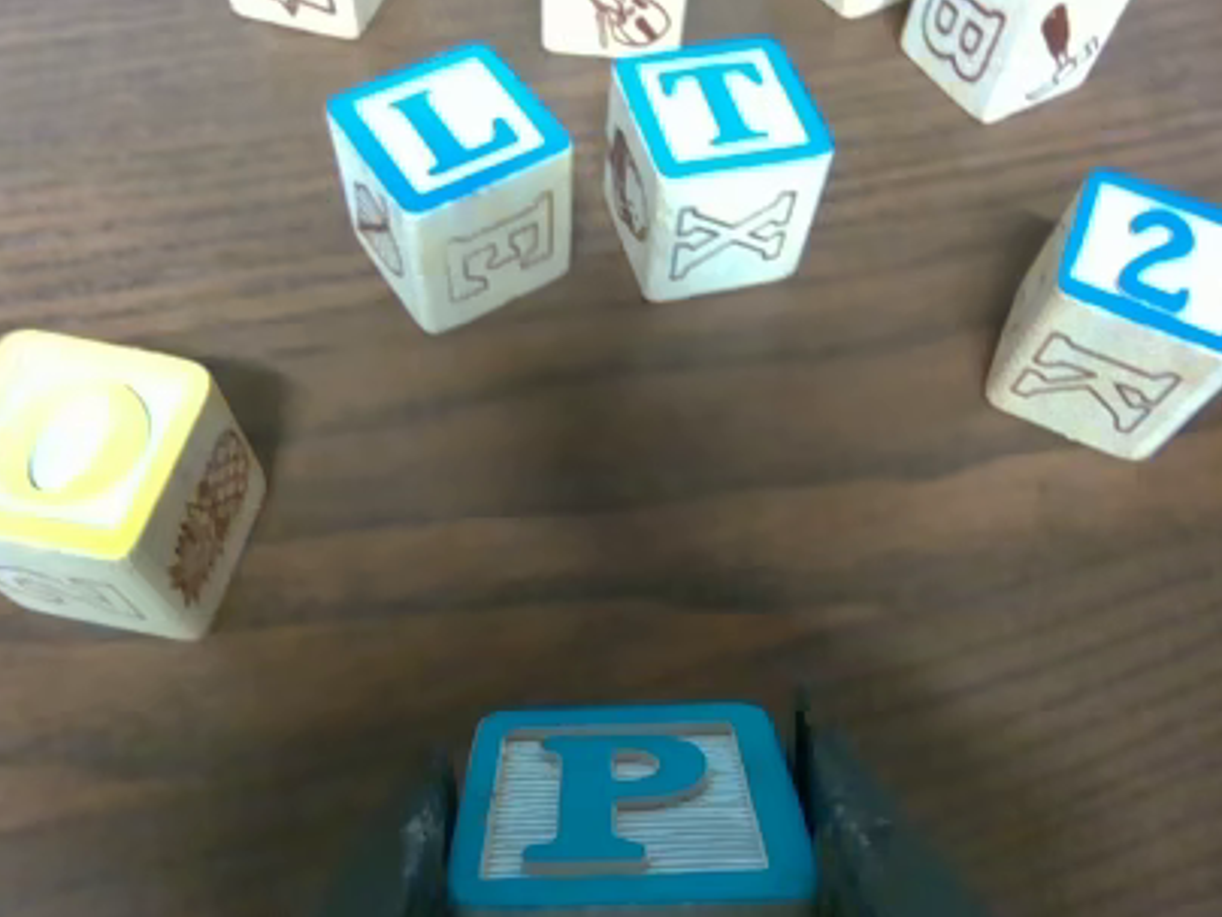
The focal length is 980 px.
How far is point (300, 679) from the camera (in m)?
0.142
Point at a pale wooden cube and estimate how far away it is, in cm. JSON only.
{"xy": [1132, 334], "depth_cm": 14.6}
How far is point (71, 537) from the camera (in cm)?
11.9
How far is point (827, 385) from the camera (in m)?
0.172
